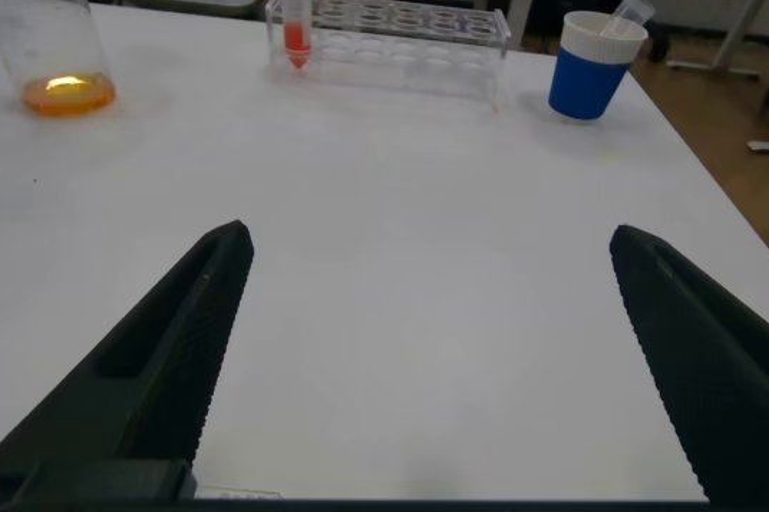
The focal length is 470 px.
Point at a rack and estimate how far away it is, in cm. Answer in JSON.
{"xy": [388, 25], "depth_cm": 47.5}
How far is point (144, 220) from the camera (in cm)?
32.6
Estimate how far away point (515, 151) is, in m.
0.438
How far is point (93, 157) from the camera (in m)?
0.371
